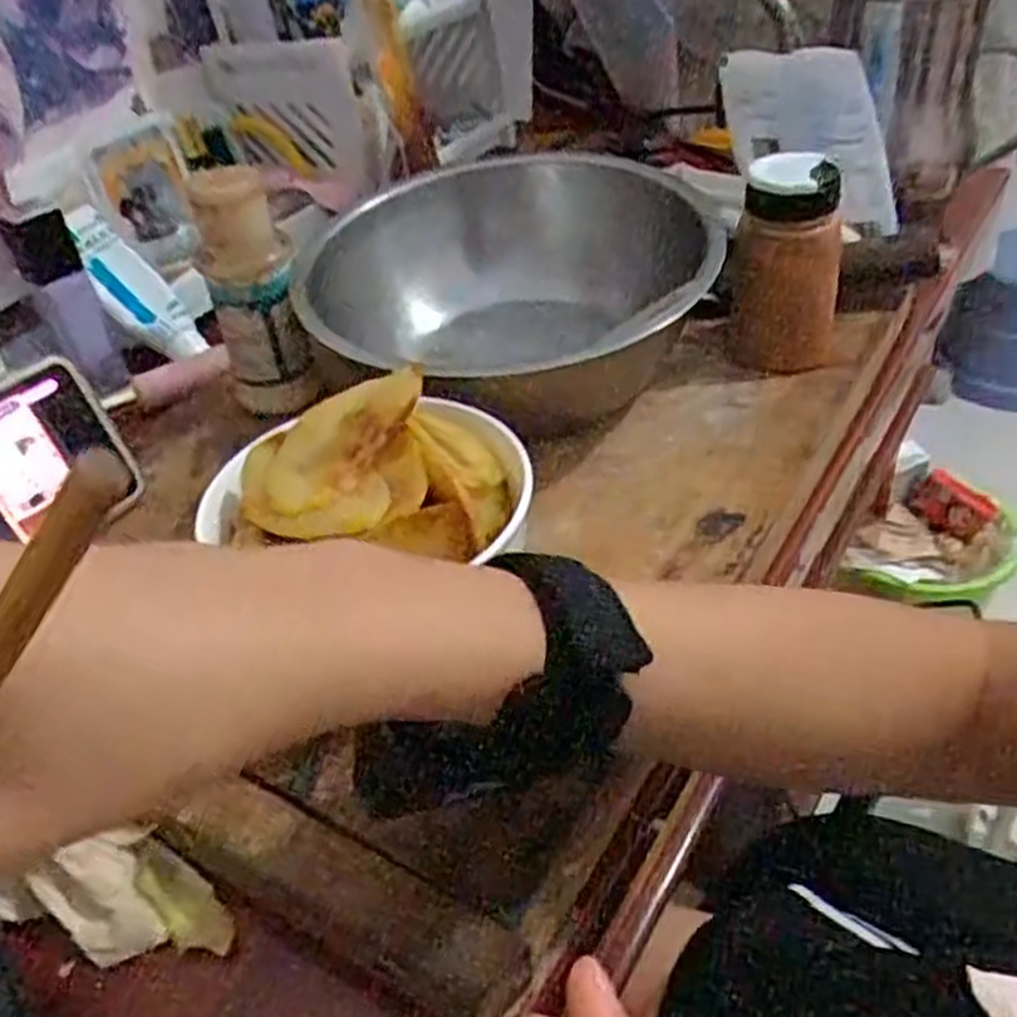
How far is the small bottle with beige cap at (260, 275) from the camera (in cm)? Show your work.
Edge pixels: (226, 166), (276, 415)
Real size ≈ 13.2 cm
Apparent size = √((276 - 226)² + (415 - 166)²) = 254 px
Focal length ≈ 920 px
Distance = focal length × real size / apparent size = 920 × 13.2 / 254 = 47.8 cm
